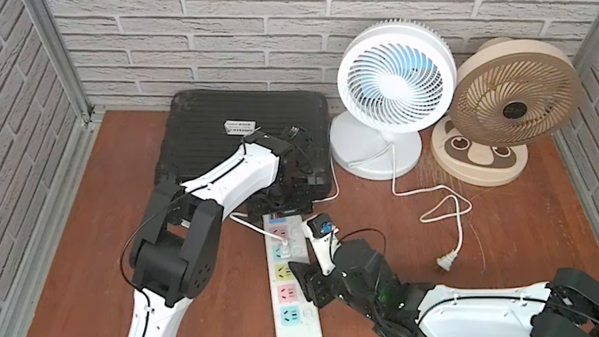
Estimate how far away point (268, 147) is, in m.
0.759
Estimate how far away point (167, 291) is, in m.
0.600
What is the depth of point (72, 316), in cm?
90.6
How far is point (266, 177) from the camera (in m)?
0.740
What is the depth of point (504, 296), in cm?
55.5
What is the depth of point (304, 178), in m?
1.009
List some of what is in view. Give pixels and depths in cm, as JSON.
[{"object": "black plastic tool case", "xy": [201, 126], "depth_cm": 108.8}, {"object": "white desk fan", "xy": [394, 89], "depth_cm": 93.7}, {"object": "beige bear desk fan", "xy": [511, 95], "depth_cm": 92.0}]
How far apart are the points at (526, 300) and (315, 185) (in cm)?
53.7
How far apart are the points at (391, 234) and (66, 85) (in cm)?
82.6
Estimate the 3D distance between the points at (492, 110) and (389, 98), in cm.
20.1
